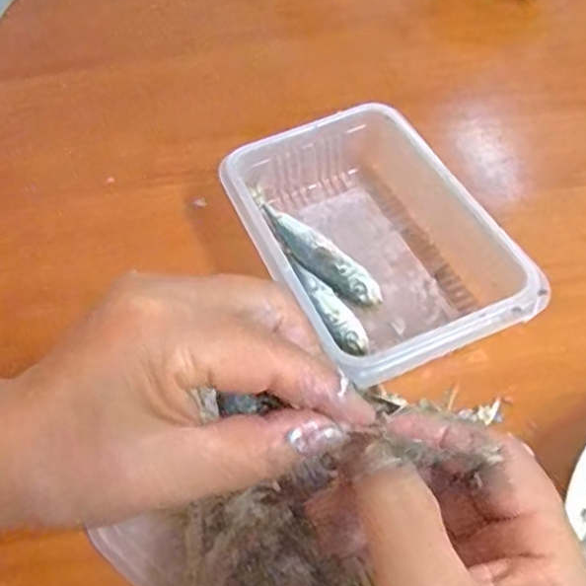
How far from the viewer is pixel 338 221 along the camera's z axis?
17.34 inches

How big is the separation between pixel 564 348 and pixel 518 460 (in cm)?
18.7

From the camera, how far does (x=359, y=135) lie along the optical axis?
17.28 inches

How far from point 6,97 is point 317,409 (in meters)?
0.475

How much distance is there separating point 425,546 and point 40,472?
11.7 centimetres

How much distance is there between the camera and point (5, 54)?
58.3cm

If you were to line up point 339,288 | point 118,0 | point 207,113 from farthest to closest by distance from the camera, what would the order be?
point 118,0, point 207,113, point 339,288

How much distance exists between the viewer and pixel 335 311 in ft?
1.258

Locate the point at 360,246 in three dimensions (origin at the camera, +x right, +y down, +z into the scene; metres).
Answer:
(0.044, -0.031, 0.427)

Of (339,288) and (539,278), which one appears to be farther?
(339,288)

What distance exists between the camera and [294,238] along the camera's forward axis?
1.377 feet

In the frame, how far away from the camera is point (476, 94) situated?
51.7 centimetres

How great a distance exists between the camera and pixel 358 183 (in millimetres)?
455

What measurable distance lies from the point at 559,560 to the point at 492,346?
0.640 feet

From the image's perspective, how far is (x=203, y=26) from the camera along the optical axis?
1.937 feet

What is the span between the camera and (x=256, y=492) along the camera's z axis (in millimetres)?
283

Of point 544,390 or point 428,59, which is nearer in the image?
point 544,390

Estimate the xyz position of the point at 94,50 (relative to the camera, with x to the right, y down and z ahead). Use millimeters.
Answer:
(-184, -225, 571)

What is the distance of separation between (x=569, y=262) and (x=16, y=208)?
0.388 metres

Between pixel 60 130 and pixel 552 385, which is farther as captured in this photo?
pixel 60 130

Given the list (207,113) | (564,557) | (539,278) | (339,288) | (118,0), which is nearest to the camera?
(564,557)

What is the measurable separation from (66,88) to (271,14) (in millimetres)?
203

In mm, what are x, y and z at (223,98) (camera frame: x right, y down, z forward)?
(-57, -161, 518)
